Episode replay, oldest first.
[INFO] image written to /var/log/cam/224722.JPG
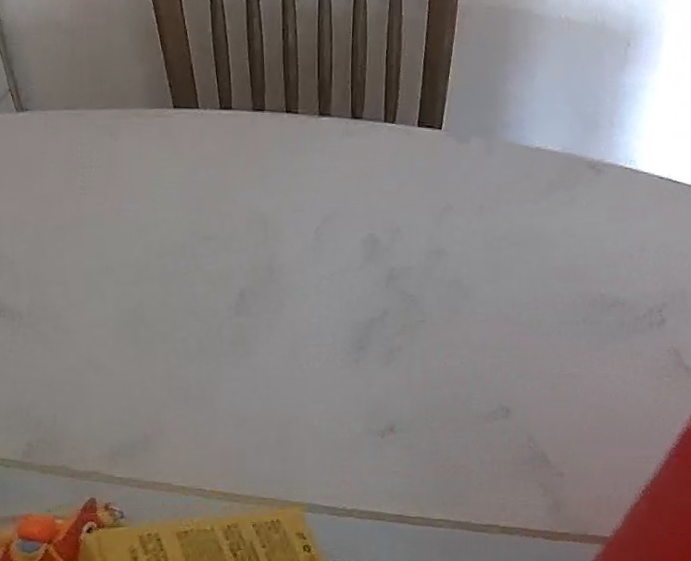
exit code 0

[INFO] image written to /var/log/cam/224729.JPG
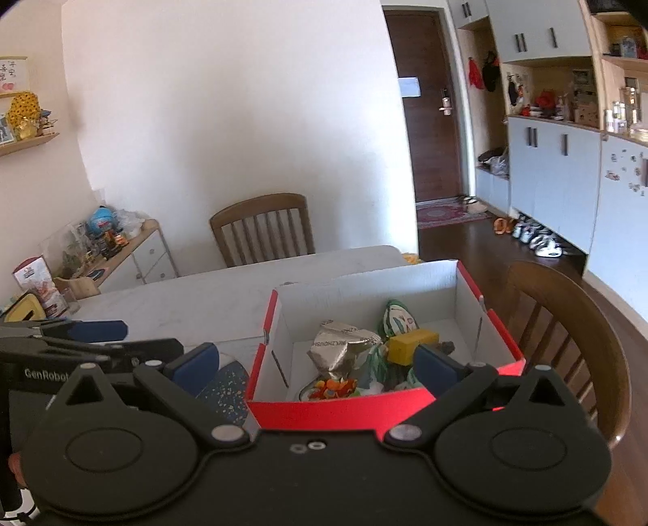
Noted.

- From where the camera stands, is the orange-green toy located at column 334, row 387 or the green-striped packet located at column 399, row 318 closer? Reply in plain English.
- Between the orange-green toy located at column 334, row 387 and the green-striped packet located at column 399, row 318, the one that comes first in depth is the orange-green toy.
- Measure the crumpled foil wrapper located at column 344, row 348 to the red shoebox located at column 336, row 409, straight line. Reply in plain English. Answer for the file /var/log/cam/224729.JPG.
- The real-world distance between the crumpled foil wrapper located at column 344, row 348 and the red shoebox located at column 336, row 409 is approximately 11.3 cm.
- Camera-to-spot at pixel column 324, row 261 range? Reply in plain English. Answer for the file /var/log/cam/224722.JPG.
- In camera coordinates, the spot at pixel column 324, row 261 has a depth of 35.7 cm.
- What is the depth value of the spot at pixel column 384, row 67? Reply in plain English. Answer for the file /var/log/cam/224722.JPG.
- The spot at pixel column 384, row 67 has a depth from the camera of 105.9 cm.
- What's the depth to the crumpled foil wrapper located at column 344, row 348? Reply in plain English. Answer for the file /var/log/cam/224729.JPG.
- The distance from the camera to the crumpled foil wrapper located at column 344, row 348 comes out to 36.6 cm.
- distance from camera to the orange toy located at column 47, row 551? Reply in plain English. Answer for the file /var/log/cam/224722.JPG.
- The camera sees the orange toy located at column 47, row 551 at a depth of 20.8 cm.
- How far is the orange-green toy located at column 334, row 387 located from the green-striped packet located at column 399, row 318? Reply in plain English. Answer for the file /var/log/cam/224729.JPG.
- distance from the orange-green toy located at column 334, row 387 to the green-striped packet located at column 399, row 318 is roughly 13.1 cm
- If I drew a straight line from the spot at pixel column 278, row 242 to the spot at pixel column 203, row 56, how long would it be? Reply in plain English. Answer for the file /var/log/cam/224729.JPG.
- The spot at pixel column 278, row 242 and the spot at pixel column 203, row 56 sit about 96.8 cm from each other.
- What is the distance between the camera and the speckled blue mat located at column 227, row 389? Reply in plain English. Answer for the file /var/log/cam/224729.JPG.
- In camera coordinates, the speckled blue mat located at column 227, row 389 has a depth of 42.7 cm.
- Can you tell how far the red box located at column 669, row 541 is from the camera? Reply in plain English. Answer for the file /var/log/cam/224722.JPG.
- The red box located at column 669, row 541 sits 15.2 cm from the camera.
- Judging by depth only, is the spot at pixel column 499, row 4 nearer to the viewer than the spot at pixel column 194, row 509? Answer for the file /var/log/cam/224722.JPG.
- No
